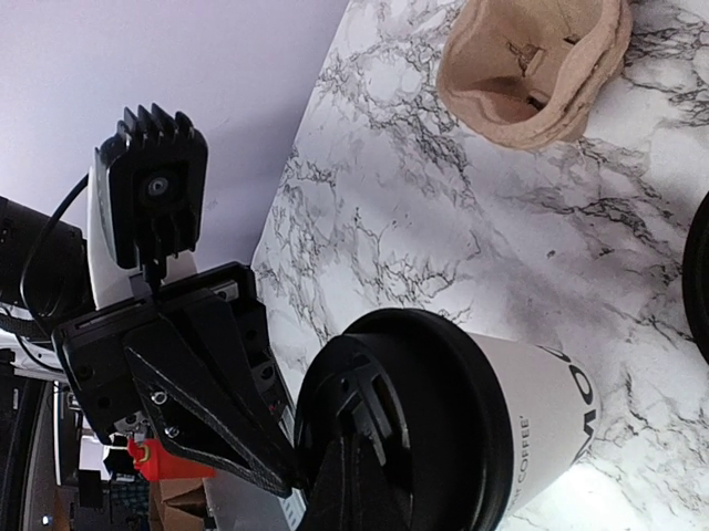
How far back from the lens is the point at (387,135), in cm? 33.6 cm
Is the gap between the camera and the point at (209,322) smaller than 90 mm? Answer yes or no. no
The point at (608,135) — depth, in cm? 15.7 cm
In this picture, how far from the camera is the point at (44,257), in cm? 15.7 cm
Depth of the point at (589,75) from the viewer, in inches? 4.7 in
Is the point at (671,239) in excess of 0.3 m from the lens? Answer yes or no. no
